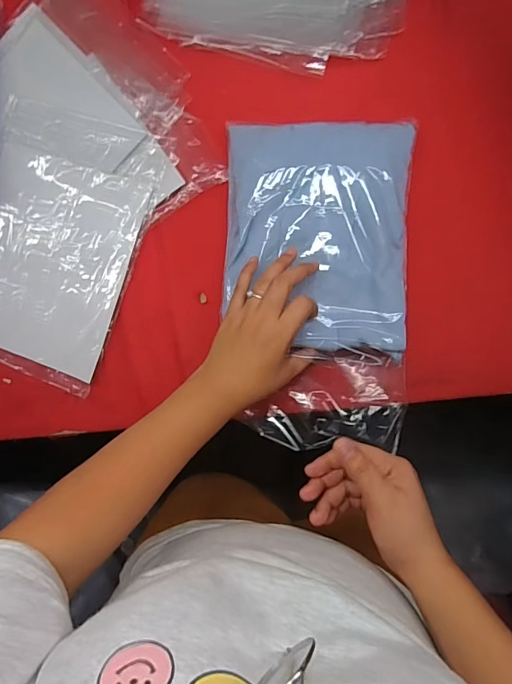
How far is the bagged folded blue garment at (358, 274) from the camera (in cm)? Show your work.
Opposite edges: (323, 123), (310, 451)
Real span ≈ 37.2 cm
Apparent span = √((323 − 310)² + (451 − 123)²) = 328 px
Focal length ≈ 420 px
Depth = focal length × real span ÷ apparent span = 420 × 37.2 ÷ 328 = 47.6 cm
